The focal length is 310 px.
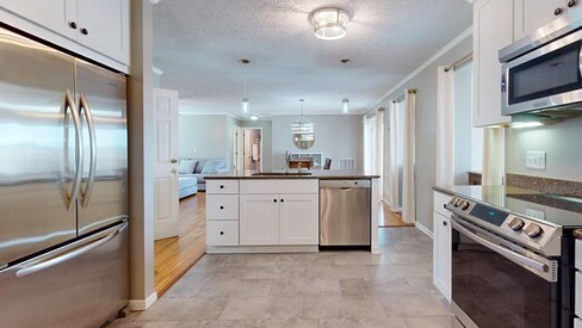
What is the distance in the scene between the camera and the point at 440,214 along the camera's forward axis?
2164mm

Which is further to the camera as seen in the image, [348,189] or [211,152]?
[211,152]

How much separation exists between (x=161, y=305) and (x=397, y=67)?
157 inches

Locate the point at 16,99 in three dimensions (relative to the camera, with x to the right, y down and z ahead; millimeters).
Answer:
(-1205, -290, 1486)

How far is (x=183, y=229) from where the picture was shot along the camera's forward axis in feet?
15.9

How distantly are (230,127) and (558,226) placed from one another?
979 cm

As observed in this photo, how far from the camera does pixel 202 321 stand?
2278mm

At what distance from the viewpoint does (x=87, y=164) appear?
188 cm

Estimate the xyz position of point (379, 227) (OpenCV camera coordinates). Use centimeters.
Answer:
(138, 96, 467)

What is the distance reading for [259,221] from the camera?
11.8 feet

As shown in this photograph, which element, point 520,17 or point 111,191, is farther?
point 111,191

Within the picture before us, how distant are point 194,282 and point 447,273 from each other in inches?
84.9

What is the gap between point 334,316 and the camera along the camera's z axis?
2239 millimetres

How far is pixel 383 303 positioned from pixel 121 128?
2293 millimetres

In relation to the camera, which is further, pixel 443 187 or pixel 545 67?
pixel 443 187

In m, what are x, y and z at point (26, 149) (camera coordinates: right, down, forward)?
(-1.20, -0.07, 1.54)

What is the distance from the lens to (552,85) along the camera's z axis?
133 centimetres

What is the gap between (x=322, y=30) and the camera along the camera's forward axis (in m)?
2.61

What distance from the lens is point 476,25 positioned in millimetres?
2130

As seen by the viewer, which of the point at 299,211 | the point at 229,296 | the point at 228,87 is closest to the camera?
the point at 229,296

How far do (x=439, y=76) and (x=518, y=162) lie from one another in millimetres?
1707

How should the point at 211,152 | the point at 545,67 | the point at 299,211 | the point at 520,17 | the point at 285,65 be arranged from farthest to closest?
1. the point at 211,152
2. the point at 285,65
3. the point at 299,211
4. the point at 520,17
5. the point at 545,67

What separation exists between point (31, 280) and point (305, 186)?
7.92 feet
